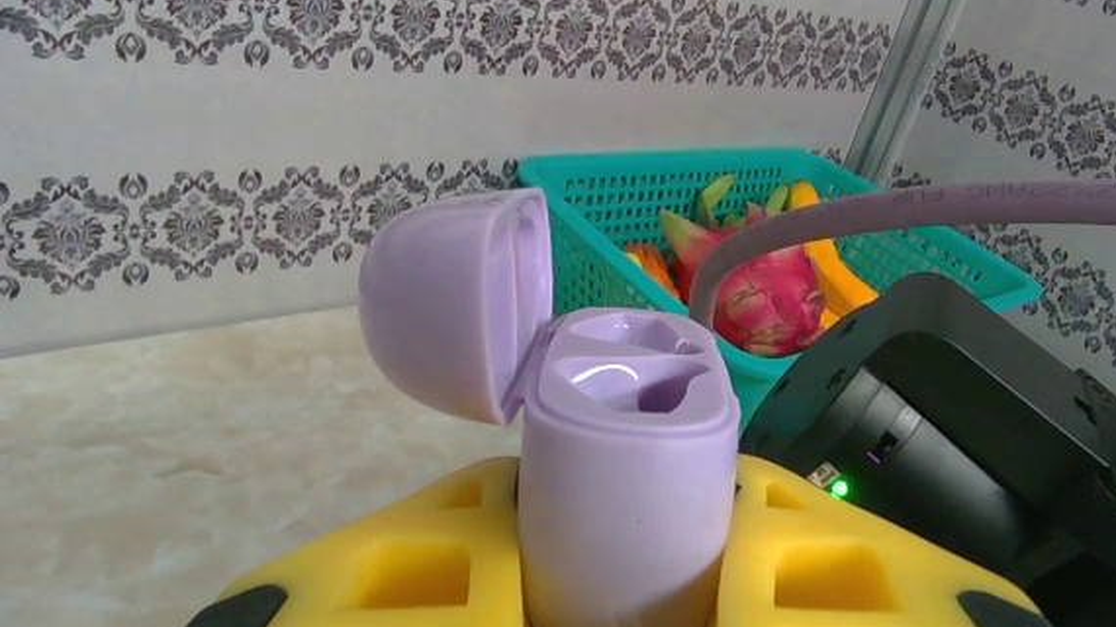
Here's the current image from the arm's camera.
> After a horizontal flip of the picture, which one should I tell a viewer is the rightmost, the dragon fruit near x=768, y=312 or the lid near x=455, y=287?
the lid
> Moving a pointer leftward across the image, is the lid near x=455, y=287 reached after the dragon fruit near x=768, y=312?
yes
